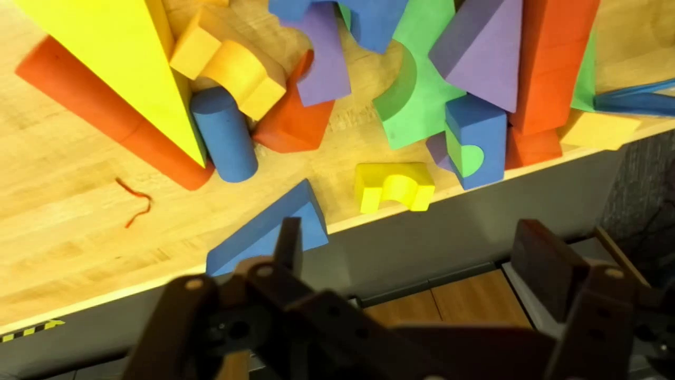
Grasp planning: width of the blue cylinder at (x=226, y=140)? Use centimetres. 3.6
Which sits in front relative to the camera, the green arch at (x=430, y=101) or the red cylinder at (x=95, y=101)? red cylinder
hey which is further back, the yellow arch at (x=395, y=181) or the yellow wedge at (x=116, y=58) yellow arch
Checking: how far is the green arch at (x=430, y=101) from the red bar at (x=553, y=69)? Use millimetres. 89
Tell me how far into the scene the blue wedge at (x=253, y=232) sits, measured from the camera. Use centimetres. 41.8
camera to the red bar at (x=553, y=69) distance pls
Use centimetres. 27.3
